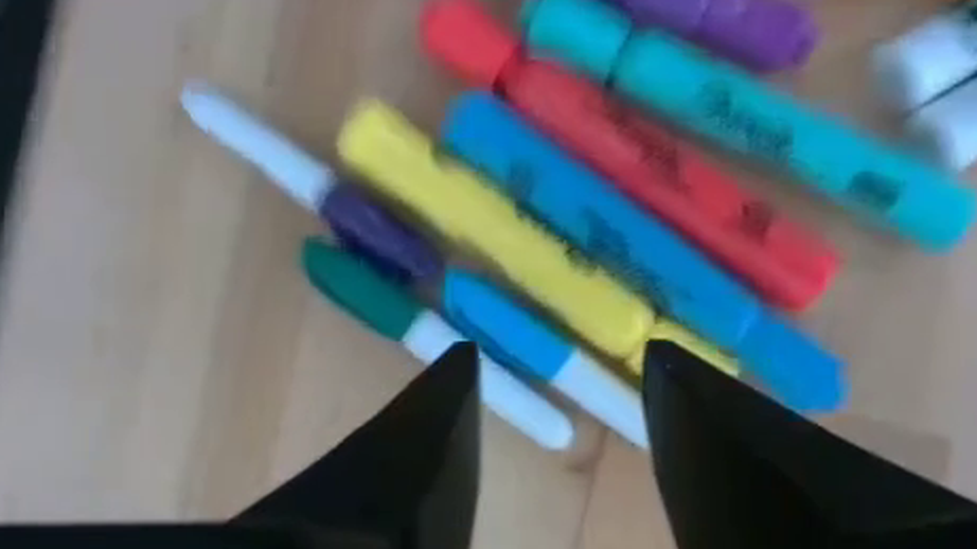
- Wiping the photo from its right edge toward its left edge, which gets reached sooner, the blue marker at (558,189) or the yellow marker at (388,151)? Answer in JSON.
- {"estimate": "the blue marker"}
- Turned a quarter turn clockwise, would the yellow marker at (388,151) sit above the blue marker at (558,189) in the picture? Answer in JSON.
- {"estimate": "yes"}
